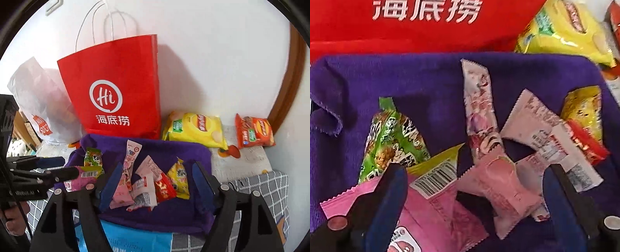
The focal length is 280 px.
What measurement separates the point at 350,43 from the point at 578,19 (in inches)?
12.23

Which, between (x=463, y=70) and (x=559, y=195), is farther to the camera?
(x=463, y=70)

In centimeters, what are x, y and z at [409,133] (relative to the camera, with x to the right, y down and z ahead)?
(-4.3, 0.6, 21.5)

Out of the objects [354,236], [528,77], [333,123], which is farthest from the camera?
[528,77]

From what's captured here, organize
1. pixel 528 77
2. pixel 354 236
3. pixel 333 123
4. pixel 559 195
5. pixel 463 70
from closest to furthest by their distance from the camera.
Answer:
pixel 354 236
pixel 559 195
pixel 333 123
pixel 463 70
pixel 528 77

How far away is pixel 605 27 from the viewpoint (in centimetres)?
47.0

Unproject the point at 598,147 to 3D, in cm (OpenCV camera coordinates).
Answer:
(13.2, 2.3, 25.3)

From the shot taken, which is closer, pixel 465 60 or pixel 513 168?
pixel 513 168

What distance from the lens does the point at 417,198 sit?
6.56 inches

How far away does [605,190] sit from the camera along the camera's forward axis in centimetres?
27.8

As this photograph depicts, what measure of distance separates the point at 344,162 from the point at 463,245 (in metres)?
0.12

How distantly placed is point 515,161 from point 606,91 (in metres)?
0.16

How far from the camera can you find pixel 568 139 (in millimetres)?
243

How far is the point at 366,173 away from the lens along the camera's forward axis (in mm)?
203

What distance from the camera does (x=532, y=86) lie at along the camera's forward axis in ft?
1.04

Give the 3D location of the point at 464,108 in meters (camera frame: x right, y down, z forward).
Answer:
(0.000, -0.018, 0.282)

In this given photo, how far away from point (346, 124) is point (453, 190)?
12.1 cm

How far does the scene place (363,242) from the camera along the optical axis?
72mm

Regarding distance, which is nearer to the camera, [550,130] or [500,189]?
[500,189]

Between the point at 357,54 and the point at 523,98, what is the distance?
169 millimetres

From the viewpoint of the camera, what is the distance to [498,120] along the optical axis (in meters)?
0.29

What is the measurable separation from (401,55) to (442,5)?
2.53 inches

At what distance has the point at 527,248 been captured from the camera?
0.21 m
